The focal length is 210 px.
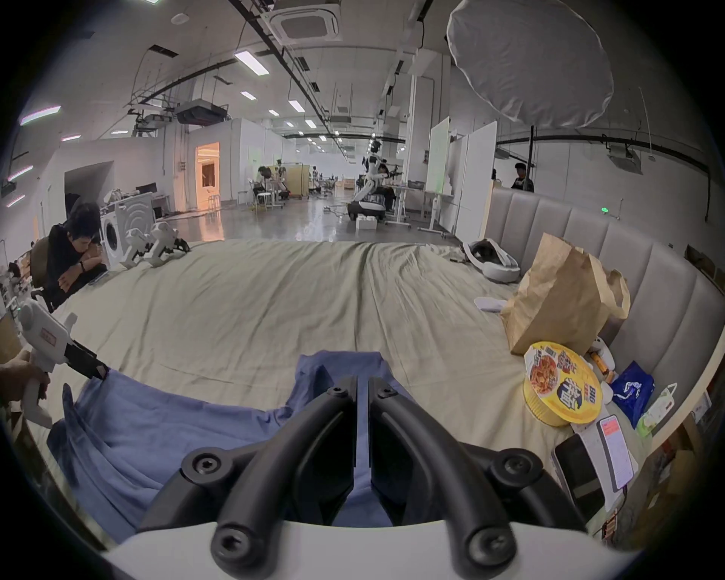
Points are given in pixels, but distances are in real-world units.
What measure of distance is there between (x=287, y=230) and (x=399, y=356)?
334.5 cm

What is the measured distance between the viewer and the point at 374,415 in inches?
3.15

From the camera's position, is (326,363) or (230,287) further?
(230,287)

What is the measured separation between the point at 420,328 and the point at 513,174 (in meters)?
8.70

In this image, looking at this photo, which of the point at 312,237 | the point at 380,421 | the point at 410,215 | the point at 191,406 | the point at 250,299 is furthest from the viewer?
the point at 410,215

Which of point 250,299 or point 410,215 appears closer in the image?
point 250,299

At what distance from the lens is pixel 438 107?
405.1 centimetres

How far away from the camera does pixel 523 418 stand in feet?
0.77

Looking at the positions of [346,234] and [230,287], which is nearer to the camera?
[230,287]

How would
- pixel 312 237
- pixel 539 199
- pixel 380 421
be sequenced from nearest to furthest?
pixel 380 421
pixel 539 199
pixel 312 237

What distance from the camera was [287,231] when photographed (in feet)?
10.68

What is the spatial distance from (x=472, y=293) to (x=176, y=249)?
47.12 inches

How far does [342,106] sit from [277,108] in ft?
7.01

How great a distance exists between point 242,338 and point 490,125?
10.076 feet

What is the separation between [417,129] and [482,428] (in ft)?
20.12

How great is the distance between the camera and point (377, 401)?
0.08 meters

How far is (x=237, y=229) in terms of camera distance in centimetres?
336.1

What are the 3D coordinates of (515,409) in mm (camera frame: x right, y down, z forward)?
(245, 189, 252)

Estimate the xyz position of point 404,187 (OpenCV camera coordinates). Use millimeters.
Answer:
(775, -1900, 3626)

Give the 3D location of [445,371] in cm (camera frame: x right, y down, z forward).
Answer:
(14.0, 13.6, 33.1)

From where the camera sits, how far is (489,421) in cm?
23.9

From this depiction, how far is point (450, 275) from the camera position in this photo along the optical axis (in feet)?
2.24

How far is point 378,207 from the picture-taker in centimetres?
366.4
